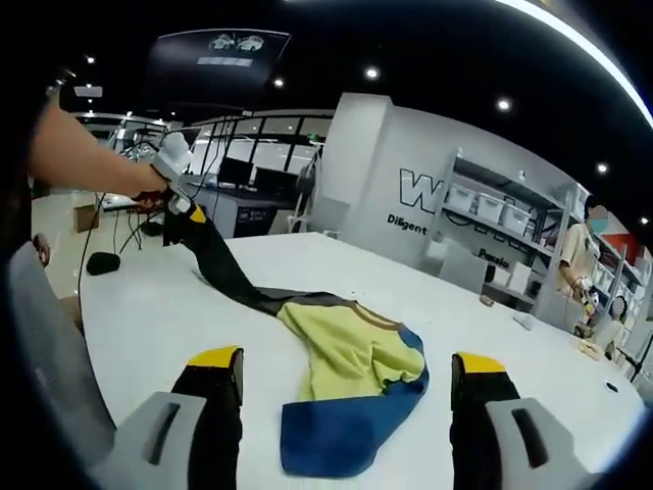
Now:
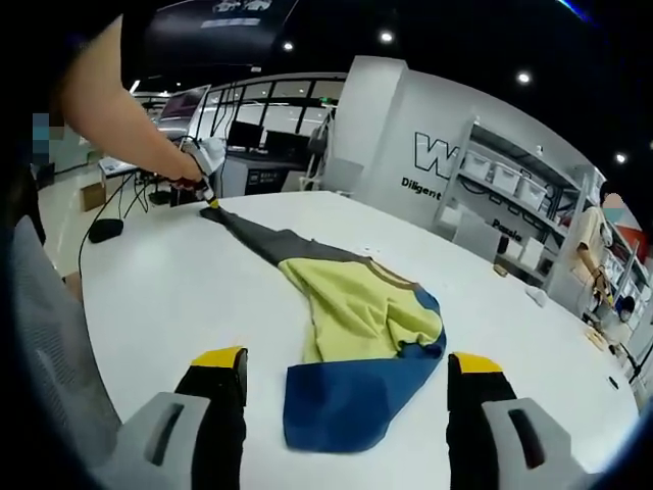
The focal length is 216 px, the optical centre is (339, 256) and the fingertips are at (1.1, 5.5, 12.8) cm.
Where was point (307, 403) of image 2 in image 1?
[302, 435]
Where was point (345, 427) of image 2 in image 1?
[337, 454]
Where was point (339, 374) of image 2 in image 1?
[330, 410]
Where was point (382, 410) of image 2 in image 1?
[369, 441]
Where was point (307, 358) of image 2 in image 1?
[301, 397]
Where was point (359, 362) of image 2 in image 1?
[348, 400]
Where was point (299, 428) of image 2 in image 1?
[296, 455]
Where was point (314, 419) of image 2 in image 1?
[309, 447]
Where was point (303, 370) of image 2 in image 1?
[297, 407]
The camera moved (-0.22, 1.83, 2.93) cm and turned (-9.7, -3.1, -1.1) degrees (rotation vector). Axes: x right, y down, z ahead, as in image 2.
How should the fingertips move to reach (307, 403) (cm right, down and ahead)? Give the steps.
Match in image 1: (302, 435)
Lens distortion: too large to triangulate
Depth by eye ≈ 15.9 cm
Right of the camera ≈ -2.9 cm
Down from the camera ≈ 13.2 cm
From the fingertips = (right, down, depth) - fingertips = (-2.9, 13.2, 15.9) - (1.1, 5.5, 12.8) = (-4.0, 7.7, 3.1) cm
If I closed now, would that point be between the fingertips? no
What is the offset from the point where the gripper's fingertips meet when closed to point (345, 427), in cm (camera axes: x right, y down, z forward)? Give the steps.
Match in image 1: (337, 454)
Lens distortion: too large to triangulate
Depth by eye ≈ 14.4 cm
Right of the camera ≈ 0.5 cm
Down from the camera ≈ 14.8 cm
From the fingertips = (right, down, depth) - fingertips = (0.5, 14.8, 14.4) - (1.1, 5.5, 12.8) = (-0.6, 9.3, 1.6) cm
If I closed now, would that point be between the fingertips? no
